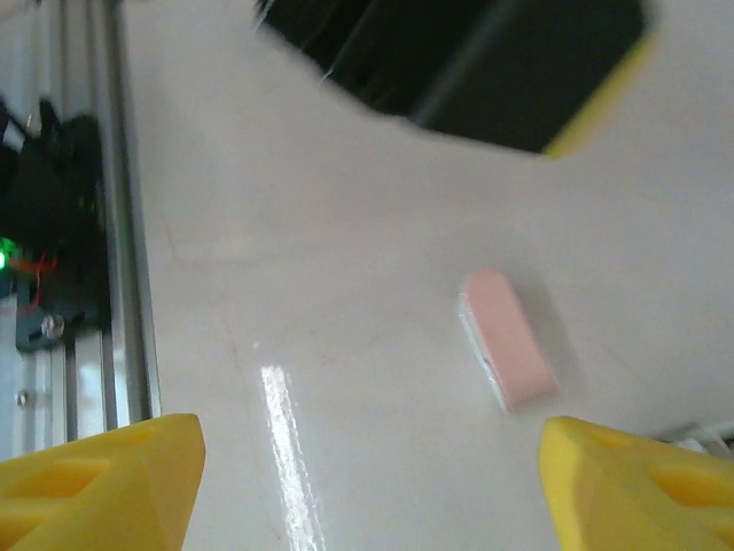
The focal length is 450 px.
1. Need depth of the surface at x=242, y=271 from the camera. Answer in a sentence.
The depth at the surface at x=242, y=271 is 29.2 cm.
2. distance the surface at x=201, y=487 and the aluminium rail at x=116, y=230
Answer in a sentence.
In the real scene, the surface at x=201, y=487 and the aluminium rail at x=116, y=230 are separated by 19.5 cm, point to point.
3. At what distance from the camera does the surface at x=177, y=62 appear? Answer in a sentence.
The depth at the surface at x=177, y=62 is 38.3 cm.
